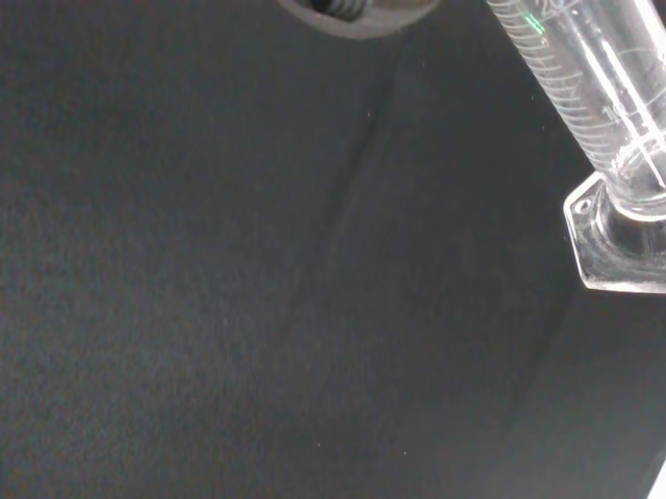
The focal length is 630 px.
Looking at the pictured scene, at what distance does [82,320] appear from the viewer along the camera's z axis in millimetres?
277

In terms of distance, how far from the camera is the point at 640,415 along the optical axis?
0.570 m

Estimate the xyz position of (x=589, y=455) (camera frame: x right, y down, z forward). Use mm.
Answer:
(213, 173, 540)

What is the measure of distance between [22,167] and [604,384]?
458 mm

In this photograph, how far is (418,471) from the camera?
1.401 ft

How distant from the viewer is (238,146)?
29.3cm

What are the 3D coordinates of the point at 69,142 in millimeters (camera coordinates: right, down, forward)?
(-106, -43, 254)

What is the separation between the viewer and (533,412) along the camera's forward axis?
0.479 meters

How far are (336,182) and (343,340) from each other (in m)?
0.093

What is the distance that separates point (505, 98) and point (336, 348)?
176 millimetres

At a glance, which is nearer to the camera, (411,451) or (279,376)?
(279,376)

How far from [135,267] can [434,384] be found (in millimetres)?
214

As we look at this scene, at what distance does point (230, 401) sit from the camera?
0.330 meters

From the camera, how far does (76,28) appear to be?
0.244 m

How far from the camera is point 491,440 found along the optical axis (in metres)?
0.461

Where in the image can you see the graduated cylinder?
(598,94)

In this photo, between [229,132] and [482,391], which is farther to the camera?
[482,391]

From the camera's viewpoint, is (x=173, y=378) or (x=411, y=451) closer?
(x=173, y=378)
